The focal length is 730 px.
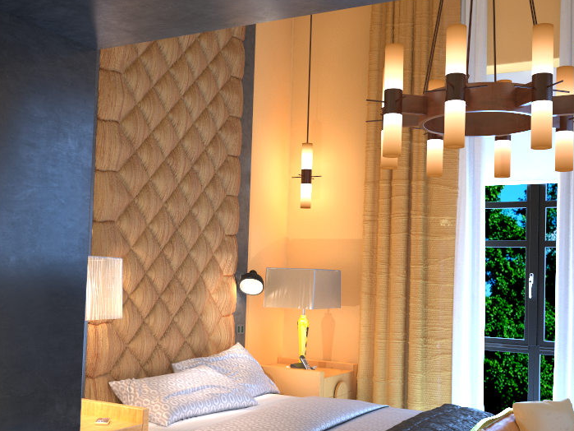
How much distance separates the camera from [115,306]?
3.50 metres

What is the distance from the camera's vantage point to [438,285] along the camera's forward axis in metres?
5.43

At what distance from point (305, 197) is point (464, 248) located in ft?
4.42

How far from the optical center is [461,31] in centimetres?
320

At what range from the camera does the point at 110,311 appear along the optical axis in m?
3.47

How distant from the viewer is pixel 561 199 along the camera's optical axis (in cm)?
512

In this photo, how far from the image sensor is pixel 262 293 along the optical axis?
19.3ft

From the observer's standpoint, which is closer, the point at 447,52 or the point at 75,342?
the point at 75,342

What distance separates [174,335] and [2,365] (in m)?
2.61

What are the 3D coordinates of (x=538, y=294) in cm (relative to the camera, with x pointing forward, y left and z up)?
(547, -188, -59)

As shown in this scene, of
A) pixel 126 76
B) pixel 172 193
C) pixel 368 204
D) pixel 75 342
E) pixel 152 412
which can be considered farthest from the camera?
pixel 368 204

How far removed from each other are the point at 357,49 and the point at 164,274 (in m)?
2.66

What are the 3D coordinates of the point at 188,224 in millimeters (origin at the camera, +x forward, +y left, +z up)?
(4861, 659, -64)

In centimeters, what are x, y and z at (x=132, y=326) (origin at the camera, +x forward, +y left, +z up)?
(434, 93, -67)

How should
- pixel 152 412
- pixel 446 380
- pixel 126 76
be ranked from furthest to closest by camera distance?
pixel 446 380 → pixel 126 76 → pixel 152 412

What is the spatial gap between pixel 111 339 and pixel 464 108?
2.35 meters

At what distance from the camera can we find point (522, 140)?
5605mm

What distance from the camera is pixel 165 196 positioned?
184 inches

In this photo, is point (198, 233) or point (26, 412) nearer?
point (26, 412)

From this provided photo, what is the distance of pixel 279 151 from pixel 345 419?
2.69m

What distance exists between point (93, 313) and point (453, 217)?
2.99m

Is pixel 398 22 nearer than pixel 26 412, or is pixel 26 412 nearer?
pixel 26 412

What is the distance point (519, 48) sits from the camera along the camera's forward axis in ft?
17.9
